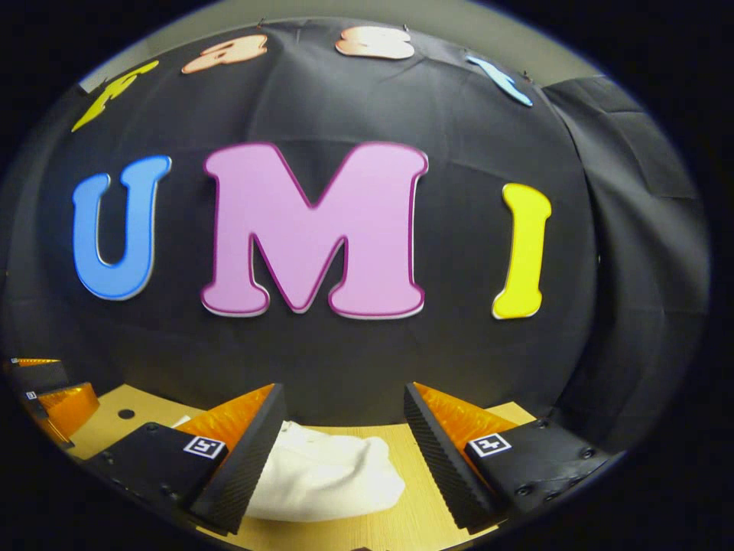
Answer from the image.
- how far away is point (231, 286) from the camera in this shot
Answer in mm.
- 325 mm
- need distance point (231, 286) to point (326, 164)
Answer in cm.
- 25.1 cm
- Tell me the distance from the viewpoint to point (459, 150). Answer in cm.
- 36.3 cm
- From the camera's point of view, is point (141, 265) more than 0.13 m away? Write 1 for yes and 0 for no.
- 1
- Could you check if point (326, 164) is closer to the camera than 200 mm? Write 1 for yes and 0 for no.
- 0
